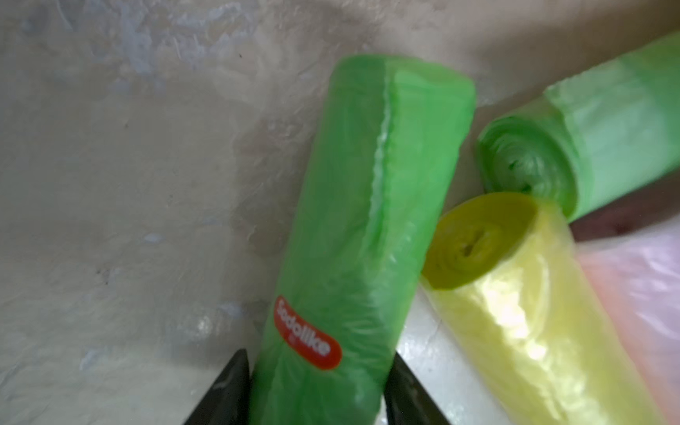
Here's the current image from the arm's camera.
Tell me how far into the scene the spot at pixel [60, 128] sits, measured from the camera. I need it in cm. 8.1 centimetres
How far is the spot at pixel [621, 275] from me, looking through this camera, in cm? 9.1 centimetres
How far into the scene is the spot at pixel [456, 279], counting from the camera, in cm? 8.1 centimetres
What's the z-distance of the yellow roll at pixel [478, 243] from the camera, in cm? 8.7 centimetres
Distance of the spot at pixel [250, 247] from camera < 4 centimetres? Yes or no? no
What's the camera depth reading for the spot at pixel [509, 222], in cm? 8.6 centimetres
